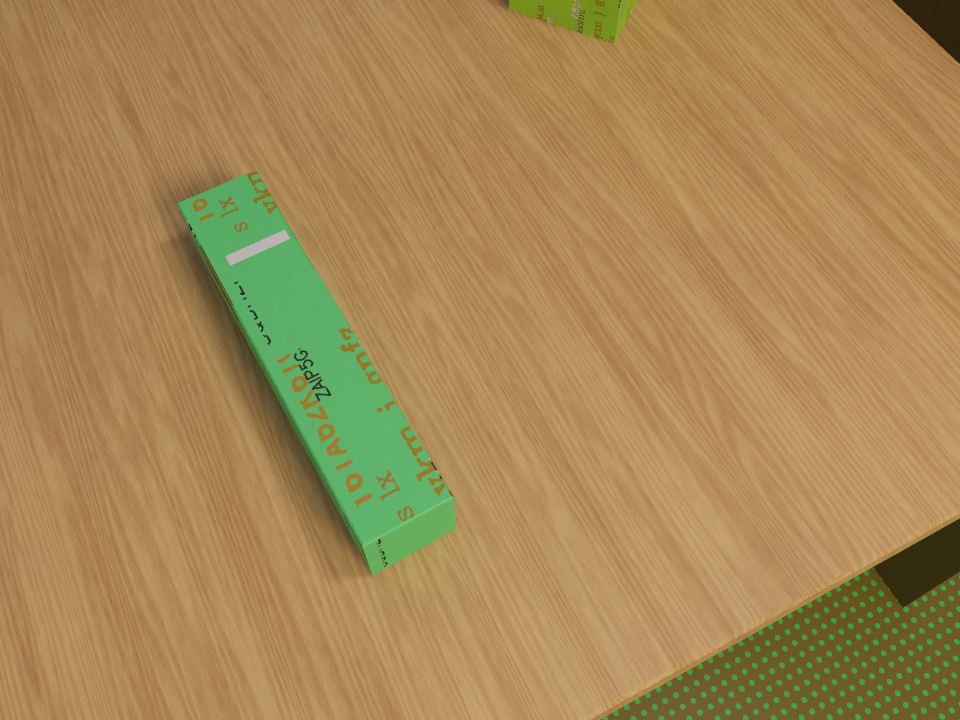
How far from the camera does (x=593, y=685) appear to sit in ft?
1.22

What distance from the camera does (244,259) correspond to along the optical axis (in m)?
0.42

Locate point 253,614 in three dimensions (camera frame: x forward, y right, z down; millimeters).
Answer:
(386, -95, 106)

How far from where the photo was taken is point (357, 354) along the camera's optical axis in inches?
15.78

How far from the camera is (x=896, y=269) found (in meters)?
0.47

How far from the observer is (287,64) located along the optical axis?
0.54 metres

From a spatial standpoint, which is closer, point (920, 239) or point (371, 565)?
point (371, 565)

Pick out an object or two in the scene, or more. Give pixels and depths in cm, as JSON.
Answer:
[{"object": "box", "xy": [320, 374], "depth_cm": 39.6}]

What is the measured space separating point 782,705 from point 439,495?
724mm

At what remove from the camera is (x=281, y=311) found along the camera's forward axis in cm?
41.2

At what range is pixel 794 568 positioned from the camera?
395 millimetres

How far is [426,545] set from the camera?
39.9 cm

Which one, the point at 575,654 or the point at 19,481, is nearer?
the point at 575,654

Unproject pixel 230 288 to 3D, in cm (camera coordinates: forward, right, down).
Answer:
(41.8, -11.3, -3.2)

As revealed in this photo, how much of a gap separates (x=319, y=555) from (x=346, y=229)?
0.573 ft

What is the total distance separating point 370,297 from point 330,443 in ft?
0.35

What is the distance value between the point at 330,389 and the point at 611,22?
0.950 ft

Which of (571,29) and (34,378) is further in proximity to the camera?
(571,29)
